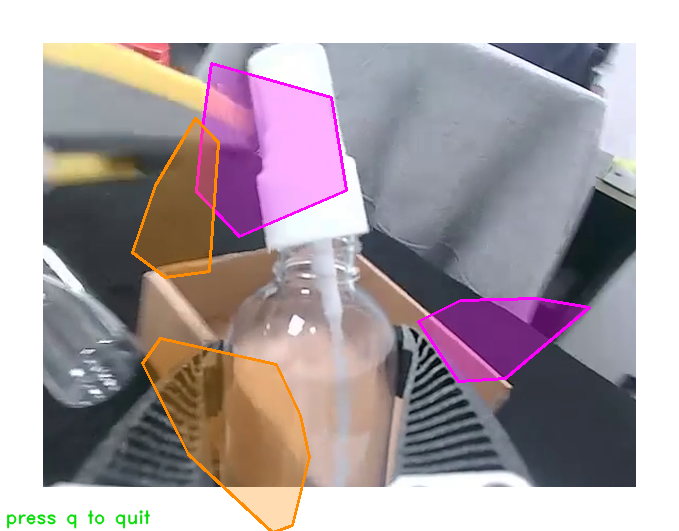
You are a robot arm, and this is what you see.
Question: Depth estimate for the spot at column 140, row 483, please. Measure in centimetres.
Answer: Approximately 8.5 cm

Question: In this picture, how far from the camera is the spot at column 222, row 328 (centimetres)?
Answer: Approximately 31.4 cm

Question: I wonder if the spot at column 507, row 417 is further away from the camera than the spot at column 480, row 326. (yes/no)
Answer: No

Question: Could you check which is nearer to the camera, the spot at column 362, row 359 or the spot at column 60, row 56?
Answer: The spot at column 60, row 56

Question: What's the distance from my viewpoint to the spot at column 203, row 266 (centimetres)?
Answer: Approximately 29.8 cm

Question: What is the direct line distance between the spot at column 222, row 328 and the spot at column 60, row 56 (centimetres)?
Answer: Approximately 23.5 cm

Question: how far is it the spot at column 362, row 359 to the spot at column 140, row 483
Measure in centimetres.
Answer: Approximately 5.4 cm

